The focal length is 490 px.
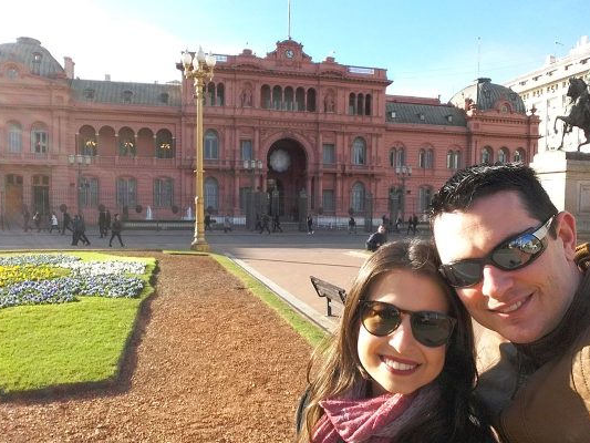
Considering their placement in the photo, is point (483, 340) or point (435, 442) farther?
point (483, 340)

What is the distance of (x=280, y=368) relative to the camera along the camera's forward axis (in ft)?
19.3

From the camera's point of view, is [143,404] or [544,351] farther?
[143,404]

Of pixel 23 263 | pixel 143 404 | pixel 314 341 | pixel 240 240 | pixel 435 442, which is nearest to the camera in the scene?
pixel 435 442

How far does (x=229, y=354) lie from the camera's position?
6395mm

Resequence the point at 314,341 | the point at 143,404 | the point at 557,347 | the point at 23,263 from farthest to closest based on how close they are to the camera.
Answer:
the point at 23,263
the point at 314,341
the point at 143,404
the point at 557,347

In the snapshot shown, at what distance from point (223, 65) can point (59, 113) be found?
14312 millimetres

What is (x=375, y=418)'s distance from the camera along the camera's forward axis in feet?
5.71

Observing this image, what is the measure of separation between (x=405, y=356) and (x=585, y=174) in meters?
16.8

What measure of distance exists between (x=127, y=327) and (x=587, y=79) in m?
16.8

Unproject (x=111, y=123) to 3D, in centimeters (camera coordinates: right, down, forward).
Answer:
(-1619, -864, 4327)

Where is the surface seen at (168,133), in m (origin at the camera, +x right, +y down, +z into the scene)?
(-11.53, -8.05, 44.76)

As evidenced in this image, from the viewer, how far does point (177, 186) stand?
4346cm

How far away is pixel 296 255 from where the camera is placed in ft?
64.3

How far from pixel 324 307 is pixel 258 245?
15175 millimetres

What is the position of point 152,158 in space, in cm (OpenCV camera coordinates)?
(-1261, -553, 4328)

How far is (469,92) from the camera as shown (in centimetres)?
5362

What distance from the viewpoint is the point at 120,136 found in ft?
146

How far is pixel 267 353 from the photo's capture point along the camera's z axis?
21.1 ft

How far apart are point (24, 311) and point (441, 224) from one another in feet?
28.2

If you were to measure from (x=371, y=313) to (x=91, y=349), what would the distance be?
5529mm

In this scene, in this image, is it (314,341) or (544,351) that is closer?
(544,351)

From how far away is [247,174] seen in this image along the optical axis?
43.7 metres
